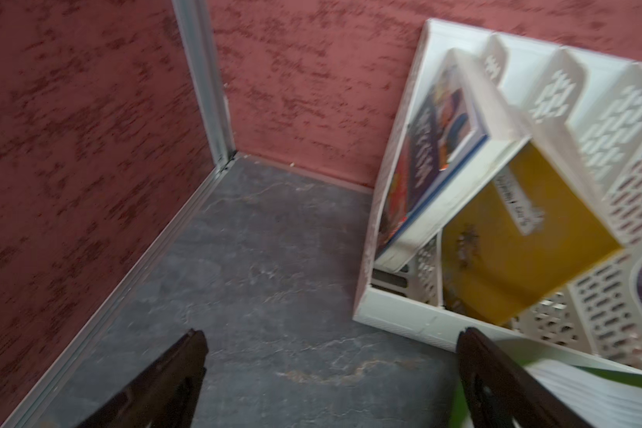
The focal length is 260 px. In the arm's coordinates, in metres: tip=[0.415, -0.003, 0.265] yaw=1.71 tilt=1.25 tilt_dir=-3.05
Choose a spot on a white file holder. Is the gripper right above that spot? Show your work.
White file holder: at (603, 135)
Going straight down, the gripper lands at: (301, 423)
Error right in the picture ≈ 0.342 m
Error up in the picture ≈ 0.241 m
Picture right, in the arm's axes = (cos(yaw), sin(yaw)) = (cos(1.71), sin(1.71)) = (-0.139, 0.990)
Picture up, in the arm's axes = (-sin(yaw), cos(yaw)) = (-0.990, -0.139)
Move = error right × picture right + error up × picture up = 0.342 × (-0.139, 0.990) + 0.241 × (-0.990, -0.139) = (-0.286, 0.305) m
New position = tip + move = (0.415, -0.003) + (-0.286, 0.305) = (0.129, 0.302) m
Length of the move = √((-0.286)² + 0.305²) = 0.418 m
Lined up (within 0.02 m)? 0.418 ≥ 0.02, so no
